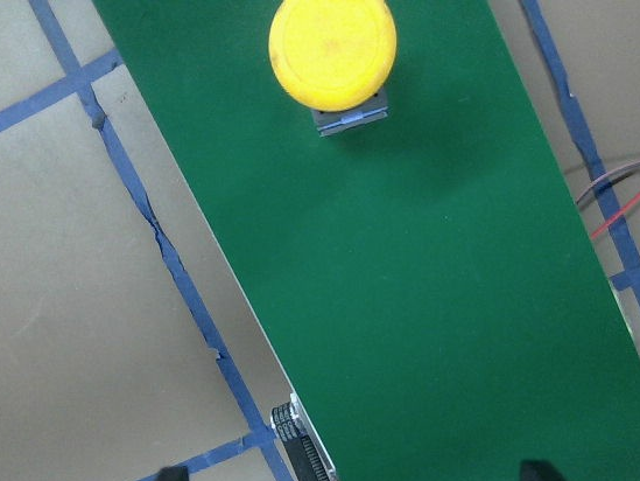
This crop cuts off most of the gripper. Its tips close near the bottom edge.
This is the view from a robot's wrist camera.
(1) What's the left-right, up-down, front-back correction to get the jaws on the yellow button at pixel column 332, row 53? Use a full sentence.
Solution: From the current fingertip position, the yellow button at pixel column 332, row 53 is reached by moving 0.5 cm to the left, 12.9 cm up and 3.1 cm forward.
